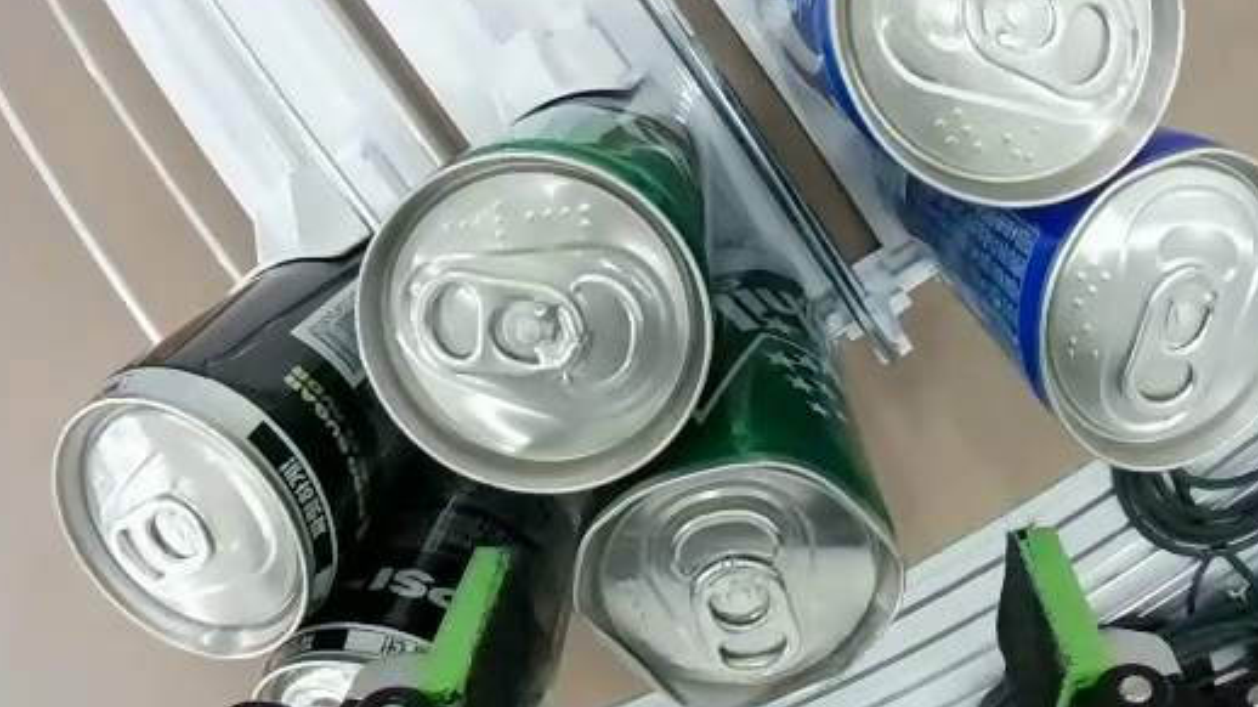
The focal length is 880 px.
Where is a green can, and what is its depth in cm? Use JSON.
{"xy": [530, 300], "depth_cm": 11.9}
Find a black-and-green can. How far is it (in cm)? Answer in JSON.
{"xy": [741, 572], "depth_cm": 13.0}
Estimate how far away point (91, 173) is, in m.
0.270
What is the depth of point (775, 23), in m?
0.230
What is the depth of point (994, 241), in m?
0.134
